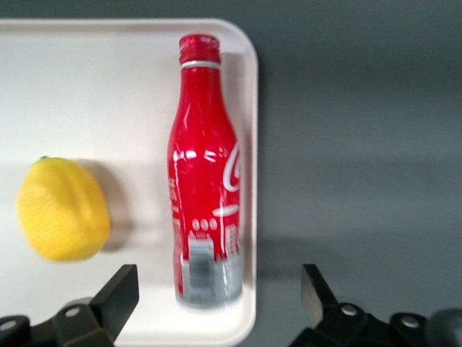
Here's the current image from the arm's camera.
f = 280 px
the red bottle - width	48 mm.
